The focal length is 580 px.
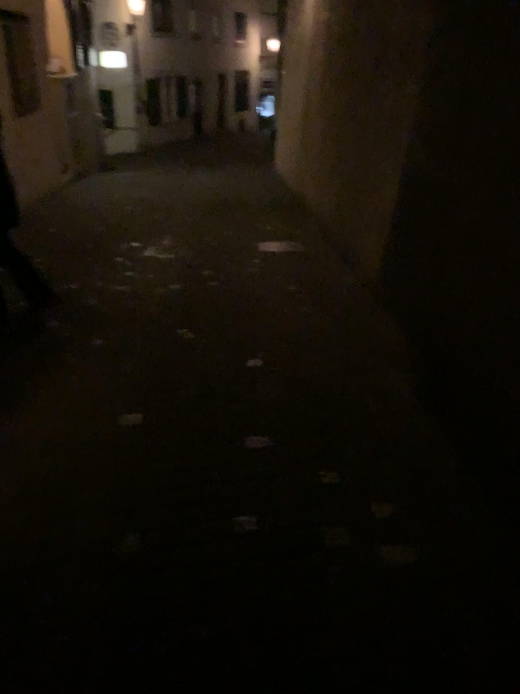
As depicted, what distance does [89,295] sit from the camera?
4617 millimetres

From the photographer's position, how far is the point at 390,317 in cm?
388

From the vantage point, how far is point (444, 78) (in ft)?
9.13

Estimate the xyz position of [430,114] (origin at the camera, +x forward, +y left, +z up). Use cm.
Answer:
(302, -90, 118)

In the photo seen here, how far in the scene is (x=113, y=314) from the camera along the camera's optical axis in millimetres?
4203

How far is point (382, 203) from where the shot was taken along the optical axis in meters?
4.11

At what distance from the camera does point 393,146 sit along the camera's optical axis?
3.98 metres

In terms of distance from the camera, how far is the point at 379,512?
2051mm

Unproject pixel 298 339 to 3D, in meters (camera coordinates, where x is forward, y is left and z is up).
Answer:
(3.71, -0.25, 0.00)

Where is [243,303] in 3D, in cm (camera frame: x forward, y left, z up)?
(444, 12, 28)

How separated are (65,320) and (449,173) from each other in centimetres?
273

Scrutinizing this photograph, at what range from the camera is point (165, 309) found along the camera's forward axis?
4.33 metres

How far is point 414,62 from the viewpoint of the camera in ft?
11.5

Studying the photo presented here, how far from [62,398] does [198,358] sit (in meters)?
0.84
